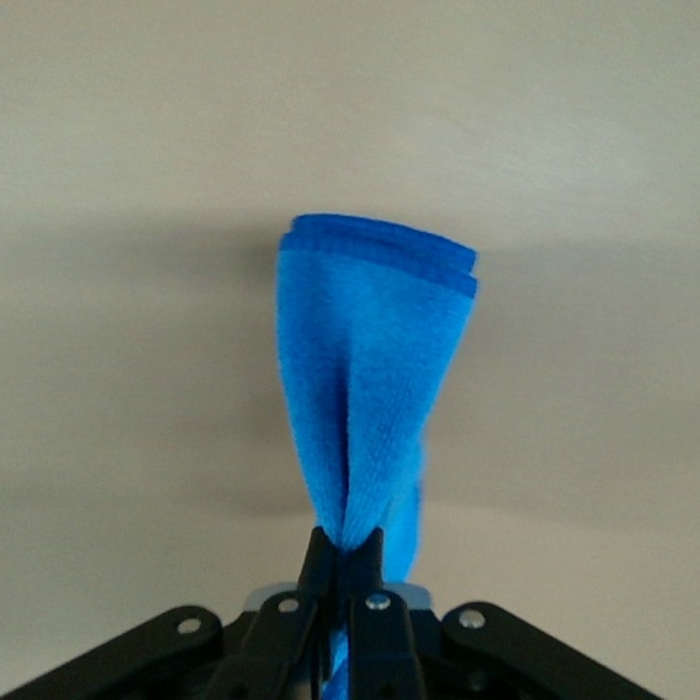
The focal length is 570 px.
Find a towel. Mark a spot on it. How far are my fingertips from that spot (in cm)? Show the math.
Where the fingertips would meet: pixel (347, 557), depth: about 16.4 cm
Towel: pixel (375, 295), depth: about 15.0 cm
Forward = object depth - fingertip depth = 15.0 - 16.4 = -1.4 cm
Right of the fingertips: about 0.9 cm
Down from the fingertips: about -7.5 cm
Total distance = sqrt(forward^2 + right^2 + down^2) = sqrt((-1.4)^2 + 0.9^2 + (-7.5)^2) = 7.7 cm
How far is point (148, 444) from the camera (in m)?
0.311
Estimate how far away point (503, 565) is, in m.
0.320
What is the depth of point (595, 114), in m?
0.260
